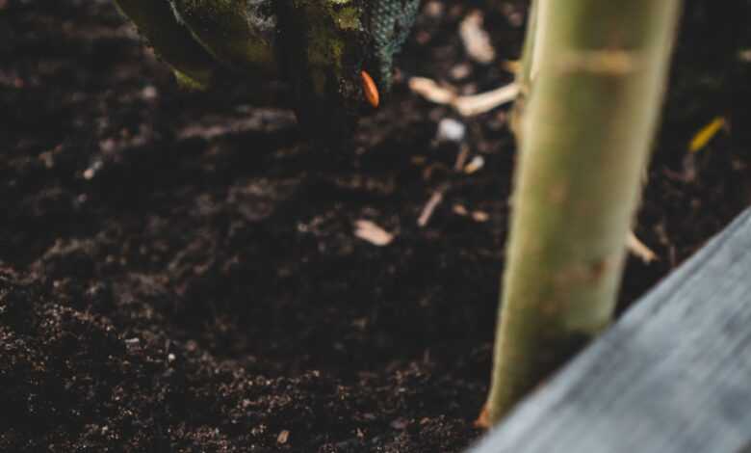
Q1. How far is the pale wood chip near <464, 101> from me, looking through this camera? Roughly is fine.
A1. approx. 39 cm

